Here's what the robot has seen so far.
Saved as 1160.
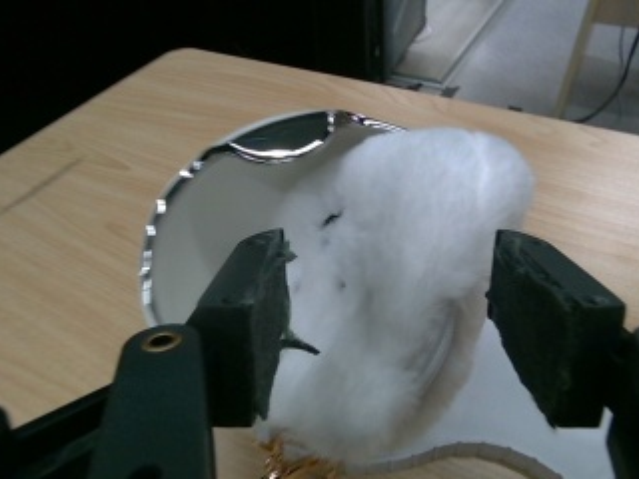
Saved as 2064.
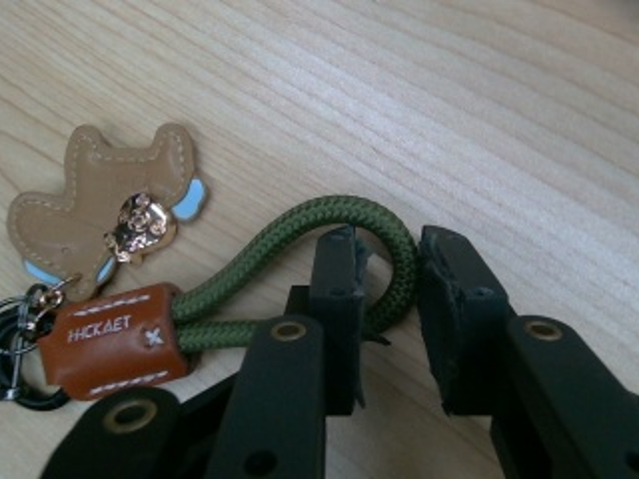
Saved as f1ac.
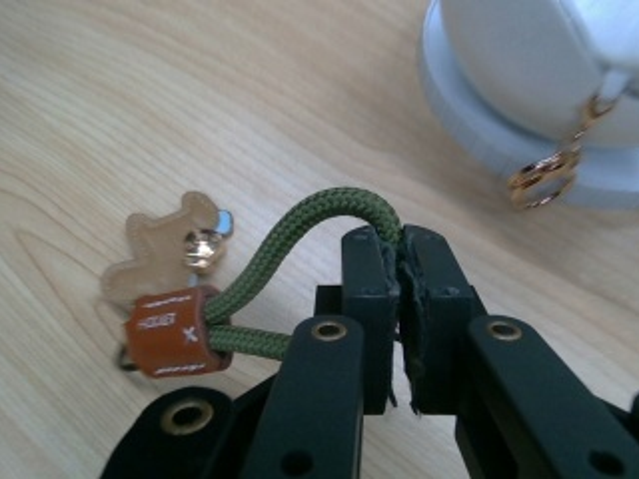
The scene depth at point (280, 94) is 8.7in.
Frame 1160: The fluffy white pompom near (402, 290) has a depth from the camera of 4.4in.
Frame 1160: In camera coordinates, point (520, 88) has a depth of 60.5in.
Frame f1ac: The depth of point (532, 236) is 7.2in.
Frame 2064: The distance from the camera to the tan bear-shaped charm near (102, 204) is 5.0in.
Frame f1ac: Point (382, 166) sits 7.9in from the camera.
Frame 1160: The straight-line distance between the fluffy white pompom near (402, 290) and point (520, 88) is 66.8in.
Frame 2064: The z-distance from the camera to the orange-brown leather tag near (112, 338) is 4.5in.
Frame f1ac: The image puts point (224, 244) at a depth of 7.4in.
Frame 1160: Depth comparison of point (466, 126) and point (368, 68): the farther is point (368, 68).
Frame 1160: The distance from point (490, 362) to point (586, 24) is 53.5in.
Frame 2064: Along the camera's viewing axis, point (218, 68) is 4.9in out.
